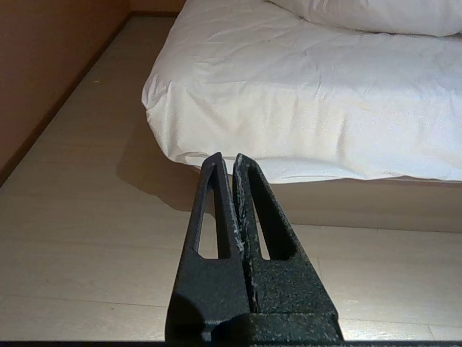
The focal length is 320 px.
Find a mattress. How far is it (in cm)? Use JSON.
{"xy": [338, 103], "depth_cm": 72.7}
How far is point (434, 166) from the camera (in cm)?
78.7
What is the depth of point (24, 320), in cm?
87.5
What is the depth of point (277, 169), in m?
0.836
